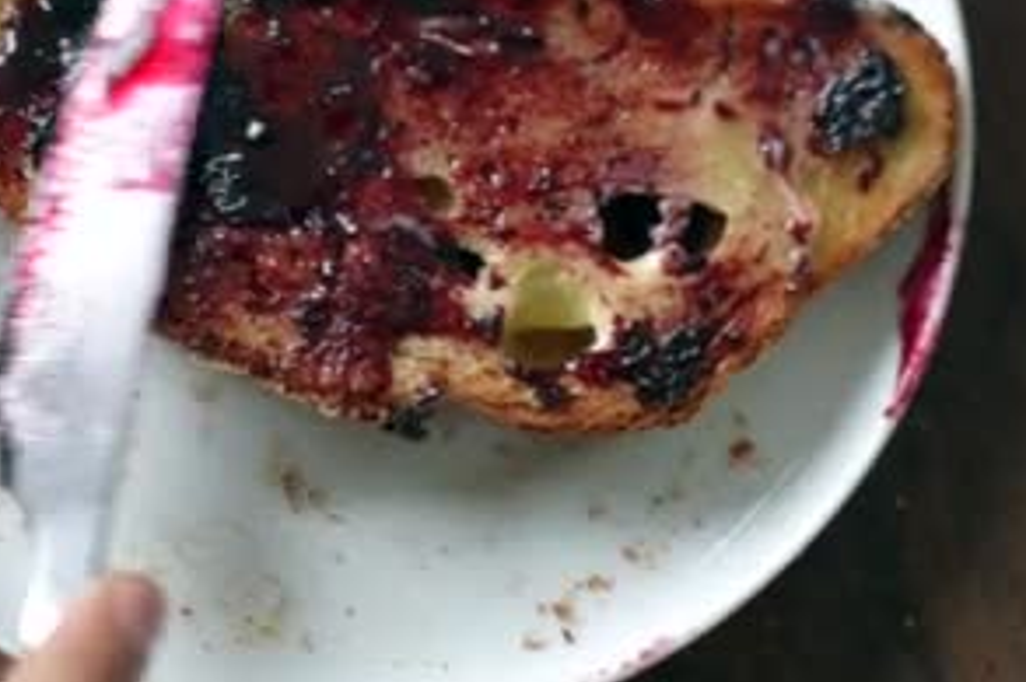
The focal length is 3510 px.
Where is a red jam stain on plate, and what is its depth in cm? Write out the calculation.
Position in the image: (926, 302)
Endpoints: (898, 417), (947, 201)
Size in the image = sqrt((947 - 898)^2 + (417 - 201)^2) = 221 px
Physical size: about 3.8 cm
Distance from the camera = focal length * physical size / size in the image = 3510 * 3.8 / 221 = 60.4 cm
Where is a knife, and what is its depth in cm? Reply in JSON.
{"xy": [106, 246], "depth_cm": 56.3}
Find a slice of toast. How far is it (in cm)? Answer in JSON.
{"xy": [460, 148], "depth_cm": 58.4}
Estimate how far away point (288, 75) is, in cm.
58.0
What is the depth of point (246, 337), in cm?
58.1
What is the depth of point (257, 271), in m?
0.578
